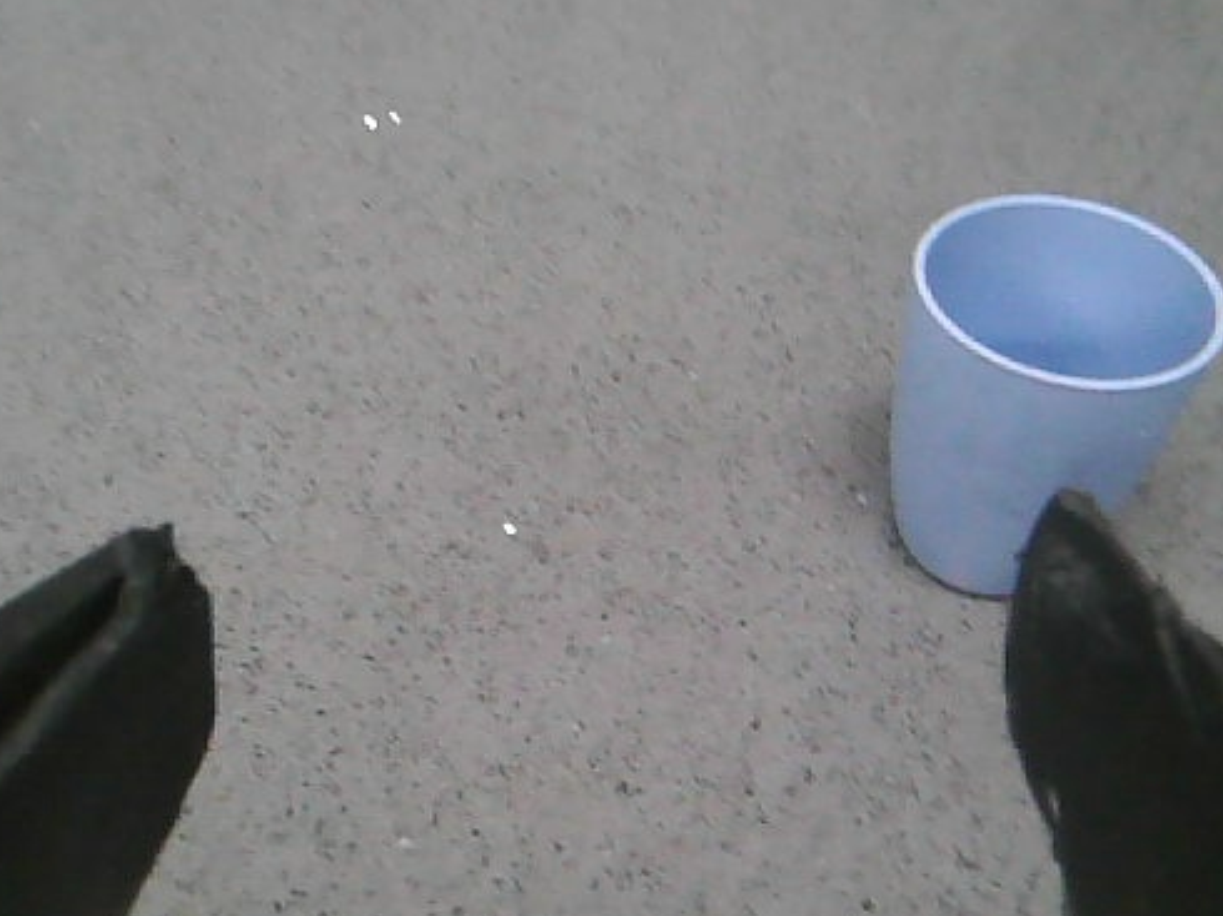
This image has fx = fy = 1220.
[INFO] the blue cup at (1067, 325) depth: 36 cm
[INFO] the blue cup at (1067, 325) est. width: 7 cm
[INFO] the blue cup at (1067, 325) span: 12 cm
